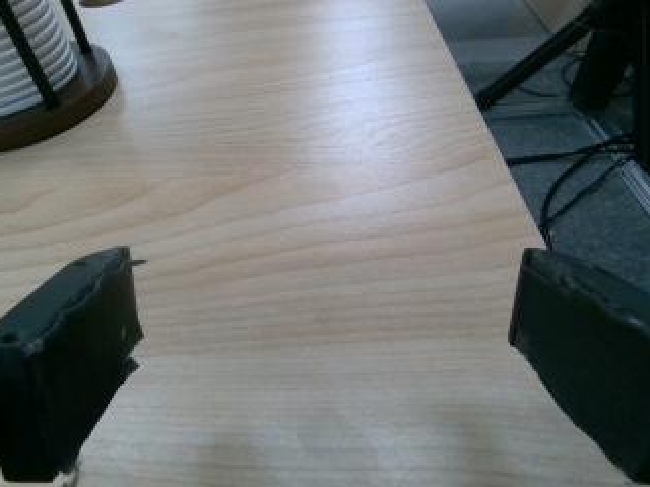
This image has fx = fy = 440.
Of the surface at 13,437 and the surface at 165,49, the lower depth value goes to the surface at 13,437.
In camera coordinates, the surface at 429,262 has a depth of 15 centimeters.
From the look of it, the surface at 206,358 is 13 centimeters from the camera.
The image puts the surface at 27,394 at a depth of 6 centimeters.
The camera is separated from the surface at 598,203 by 111 centimeters.
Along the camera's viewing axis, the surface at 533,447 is 11 centimeters out.
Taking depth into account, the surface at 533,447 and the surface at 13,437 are 11 centimeters apart.
